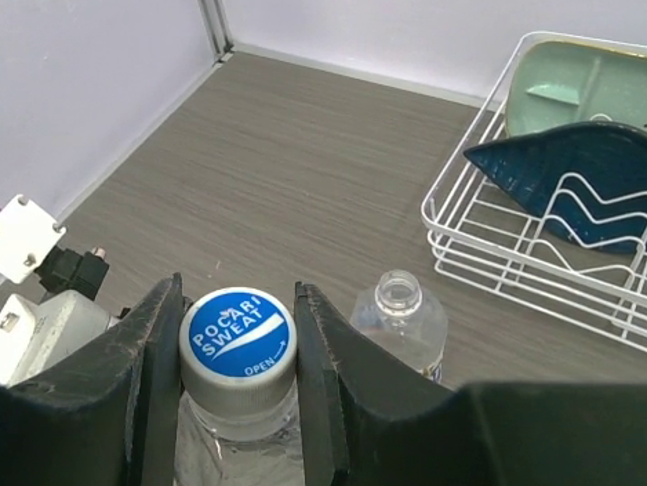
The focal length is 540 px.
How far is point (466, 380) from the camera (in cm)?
49.8
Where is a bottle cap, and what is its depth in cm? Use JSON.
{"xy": [237, 336], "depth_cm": 12.8}
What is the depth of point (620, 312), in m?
0.502
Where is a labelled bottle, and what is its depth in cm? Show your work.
Position in the image: (400, 319)
Edge pixels: (368, 290), (445, 345)
Size in the image = √((445 − 368)² + (345 − 290)²) = 95 px
Physical size ≈ 6.9 cm
Distance from the camera = focal length × physical size / size in the image = 540 × 6.9 / 95 = 39.2 cm
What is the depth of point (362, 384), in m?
0.081
